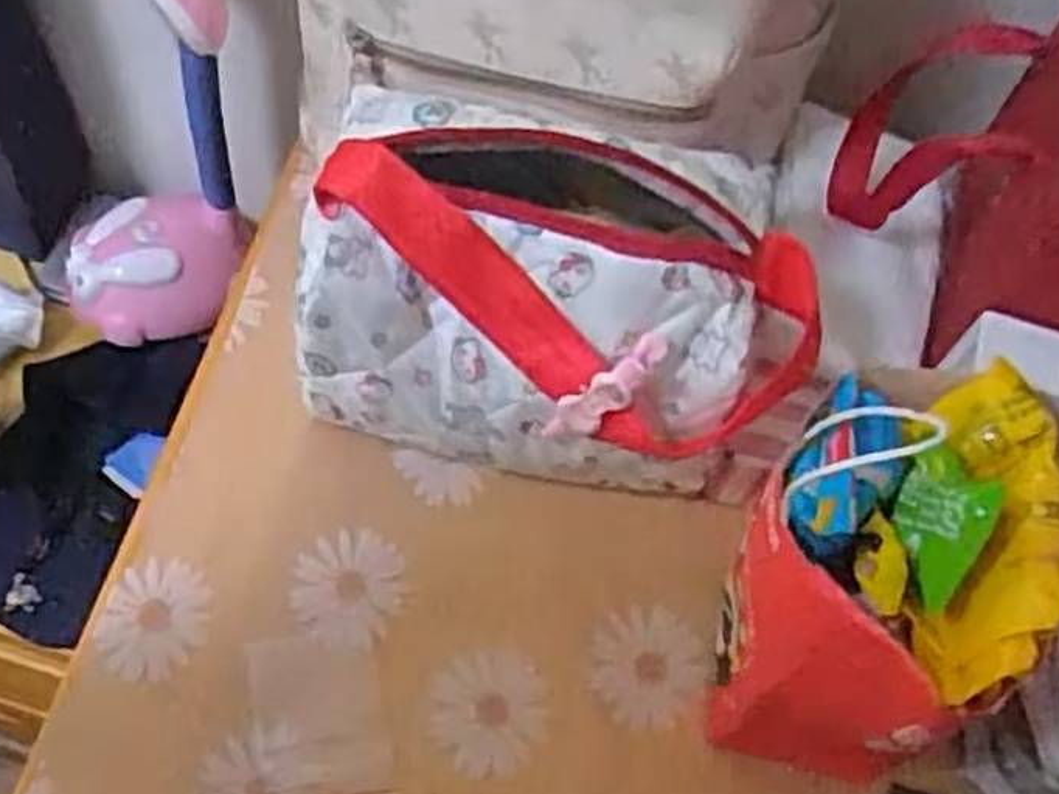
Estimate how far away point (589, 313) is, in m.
0.463
